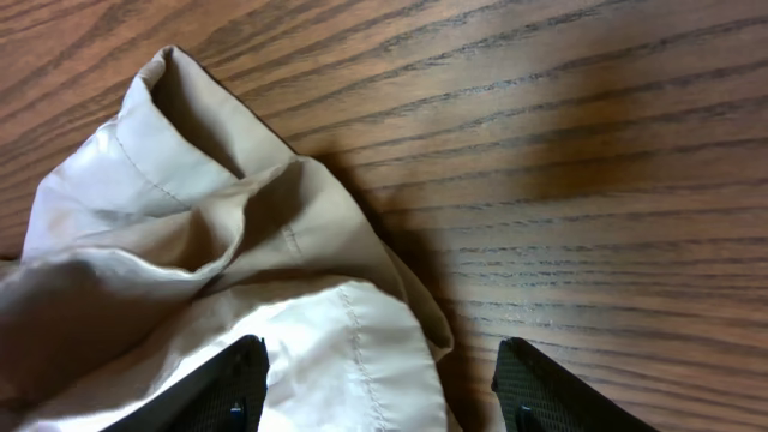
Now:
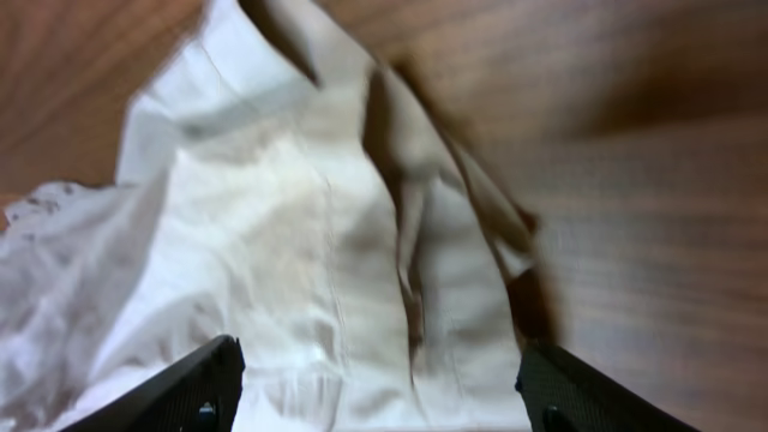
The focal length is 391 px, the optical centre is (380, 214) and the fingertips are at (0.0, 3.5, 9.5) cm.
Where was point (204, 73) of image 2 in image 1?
[116, 159]
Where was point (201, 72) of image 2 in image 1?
[112, 158]
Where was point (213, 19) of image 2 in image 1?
[125, 109]
